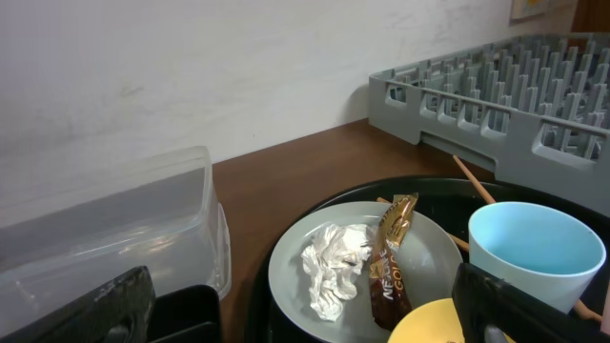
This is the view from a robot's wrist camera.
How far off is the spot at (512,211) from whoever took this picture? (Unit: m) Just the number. 0.248
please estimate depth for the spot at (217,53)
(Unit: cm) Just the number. 55.0
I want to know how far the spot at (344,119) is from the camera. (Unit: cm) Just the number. 70.2
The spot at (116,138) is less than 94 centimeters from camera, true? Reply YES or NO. YES.
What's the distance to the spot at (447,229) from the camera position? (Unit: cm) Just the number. 35.7
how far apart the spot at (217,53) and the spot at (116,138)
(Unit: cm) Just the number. 23.3
